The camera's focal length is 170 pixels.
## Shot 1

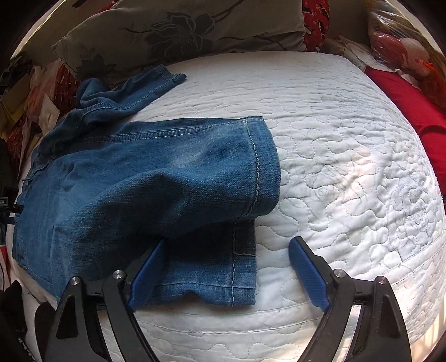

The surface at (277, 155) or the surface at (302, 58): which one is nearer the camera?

surface at (277, 155)

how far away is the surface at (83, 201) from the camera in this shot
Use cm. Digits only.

11.9

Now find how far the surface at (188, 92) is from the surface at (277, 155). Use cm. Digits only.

18.0

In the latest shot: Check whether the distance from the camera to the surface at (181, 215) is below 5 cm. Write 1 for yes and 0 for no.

0

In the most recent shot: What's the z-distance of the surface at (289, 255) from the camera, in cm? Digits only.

10.7

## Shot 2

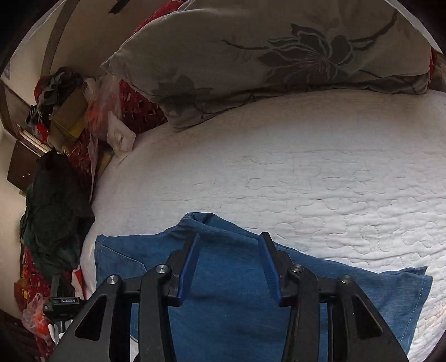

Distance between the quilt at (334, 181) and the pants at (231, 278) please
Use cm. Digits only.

15.7

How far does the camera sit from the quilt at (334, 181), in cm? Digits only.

17.1

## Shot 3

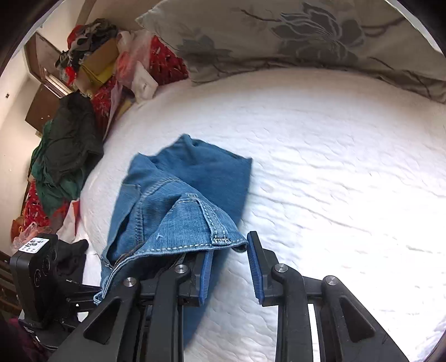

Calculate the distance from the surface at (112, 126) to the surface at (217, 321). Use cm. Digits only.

86.0

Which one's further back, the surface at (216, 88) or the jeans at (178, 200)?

surface at (216, 88)

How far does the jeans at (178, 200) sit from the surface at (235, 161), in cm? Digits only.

8.9

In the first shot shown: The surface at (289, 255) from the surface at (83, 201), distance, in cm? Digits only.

18.0

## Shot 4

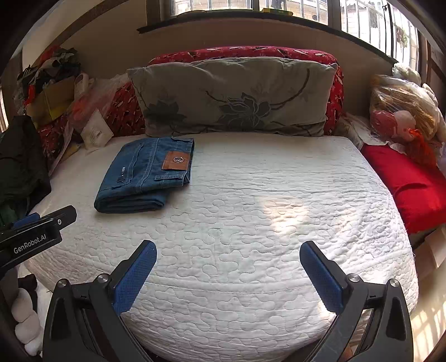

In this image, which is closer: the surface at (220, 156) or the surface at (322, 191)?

surface at (322, 191)

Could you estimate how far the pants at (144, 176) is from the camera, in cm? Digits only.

32.4

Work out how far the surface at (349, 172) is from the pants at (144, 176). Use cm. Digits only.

50.1

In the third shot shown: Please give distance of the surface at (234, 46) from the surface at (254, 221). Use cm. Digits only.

33.0

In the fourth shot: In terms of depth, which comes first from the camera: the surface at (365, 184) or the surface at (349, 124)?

surface at (365, 184)

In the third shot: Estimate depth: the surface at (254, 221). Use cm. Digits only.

17.4

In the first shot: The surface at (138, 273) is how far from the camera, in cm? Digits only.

7.0

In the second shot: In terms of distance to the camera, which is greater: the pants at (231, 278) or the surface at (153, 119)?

surface at (153, 119)

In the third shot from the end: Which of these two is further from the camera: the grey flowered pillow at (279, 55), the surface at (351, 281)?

grey flowered pillow at (279, 55)

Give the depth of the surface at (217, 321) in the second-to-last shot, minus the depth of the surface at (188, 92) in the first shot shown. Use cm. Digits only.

-5.9

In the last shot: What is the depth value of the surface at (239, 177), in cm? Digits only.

37.1

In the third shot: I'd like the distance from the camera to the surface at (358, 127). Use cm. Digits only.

15.3

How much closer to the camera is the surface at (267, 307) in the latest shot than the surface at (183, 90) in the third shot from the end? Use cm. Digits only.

9.1

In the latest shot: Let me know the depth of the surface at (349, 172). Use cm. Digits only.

37.2

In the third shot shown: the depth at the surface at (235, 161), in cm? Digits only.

19.5

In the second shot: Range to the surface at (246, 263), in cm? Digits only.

16.4

